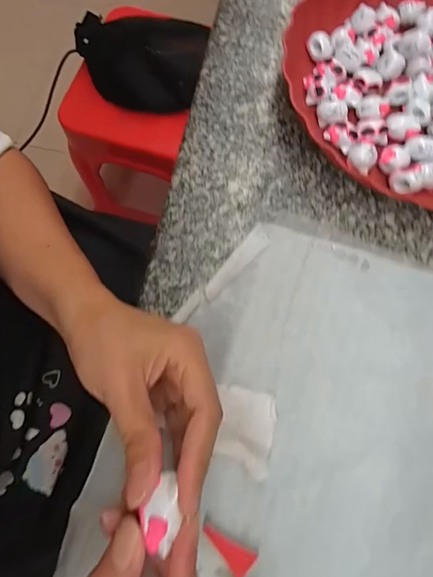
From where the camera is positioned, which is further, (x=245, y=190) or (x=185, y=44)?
(x=185, y=44)

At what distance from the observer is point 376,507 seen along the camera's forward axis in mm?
295

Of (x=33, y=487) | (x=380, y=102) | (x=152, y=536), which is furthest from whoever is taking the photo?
(x=33, y=487)

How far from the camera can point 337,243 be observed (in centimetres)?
29.7

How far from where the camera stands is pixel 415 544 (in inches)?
11.54

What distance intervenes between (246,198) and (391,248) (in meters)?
0.12

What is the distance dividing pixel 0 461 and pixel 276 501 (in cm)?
18.3

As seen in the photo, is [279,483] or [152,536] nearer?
[152,536]

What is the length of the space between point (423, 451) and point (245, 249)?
0.583 feet

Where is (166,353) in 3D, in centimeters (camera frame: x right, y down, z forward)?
(-2.6, 2.7, 22.3)

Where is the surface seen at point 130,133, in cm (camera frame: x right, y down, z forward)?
(-14.3, -26.4, 57.8)

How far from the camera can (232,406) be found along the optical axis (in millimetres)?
290

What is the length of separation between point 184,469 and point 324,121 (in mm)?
259

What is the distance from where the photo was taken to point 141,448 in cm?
20.9

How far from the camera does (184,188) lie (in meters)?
0.30

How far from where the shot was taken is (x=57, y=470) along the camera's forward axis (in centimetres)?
34.9

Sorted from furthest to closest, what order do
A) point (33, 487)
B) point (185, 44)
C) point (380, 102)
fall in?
1. point (185, 44)
2. point (33, 487)
3. point (380, 102)

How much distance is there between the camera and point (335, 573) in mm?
293

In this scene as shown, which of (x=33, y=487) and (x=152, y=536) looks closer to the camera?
(x=152, y=536)

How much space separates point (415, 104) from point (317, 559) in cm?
33.4

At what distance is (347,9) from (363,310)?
275 millimetres

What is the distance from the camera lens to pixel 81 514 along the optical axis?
0.29 m

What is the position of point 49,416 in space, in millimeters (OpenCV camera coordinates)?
(-133, 89, 352)
